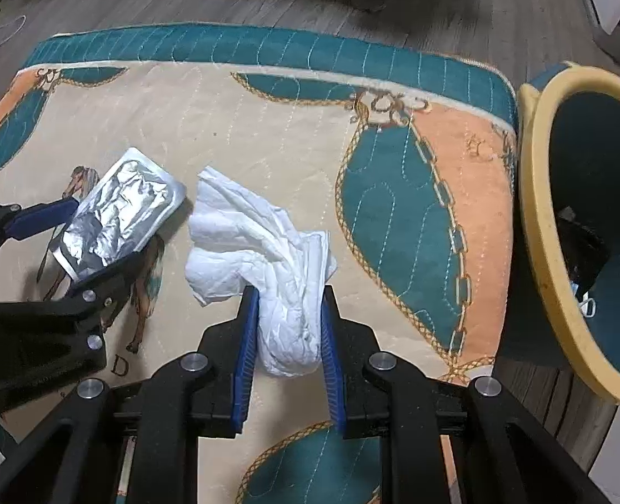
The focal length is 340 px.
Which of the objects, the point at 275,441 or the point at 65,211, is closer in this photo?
the point at 275,441

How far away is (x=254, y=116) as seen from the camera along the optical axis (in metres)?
0.21

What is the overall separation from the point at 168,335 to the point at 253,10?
639mm

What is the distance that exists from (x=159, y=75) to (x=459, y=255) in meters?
0.25

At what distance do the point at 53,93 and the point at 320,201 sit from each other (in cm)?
28.6

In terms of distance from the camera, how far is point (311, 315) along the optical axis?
4.54 inches

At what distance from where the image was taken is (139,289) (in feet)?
0.64

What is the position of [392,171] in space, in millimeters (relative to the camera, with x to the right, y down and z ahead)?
(49, -47, 195)

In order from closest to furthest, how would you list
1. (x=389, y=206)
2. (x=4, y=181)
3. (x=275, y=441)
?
(x=275, y=441), (x=389, y=206), (x=4, y=181)

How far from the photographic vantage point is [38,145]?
0.749 ft

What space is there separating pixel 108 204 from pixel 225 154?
87 millimetres

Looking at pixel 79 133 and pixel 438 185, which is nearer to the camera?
pixel 438 185

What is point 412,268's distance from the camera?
0.18 m

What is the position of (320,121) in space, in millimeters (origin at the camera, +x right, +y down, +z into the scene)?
(8, -82, 206)

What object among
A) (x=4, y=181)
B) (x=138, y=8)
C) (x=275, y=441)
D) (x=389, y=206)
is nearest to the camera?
(x=275, y=441)

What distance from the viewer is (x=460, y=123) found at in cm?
19.7

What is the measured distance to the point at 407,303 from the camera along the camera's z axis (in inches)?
6.93

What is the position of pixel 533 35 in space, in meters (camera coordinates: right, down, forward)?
(0.499, -0.446, 0.513)

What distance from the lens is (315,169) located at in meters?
0.20

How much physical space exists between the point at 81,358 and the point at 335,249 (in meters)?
0.14

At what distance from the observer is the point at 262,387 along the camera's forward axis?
174 mm

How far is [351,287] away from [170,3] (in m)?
0.77
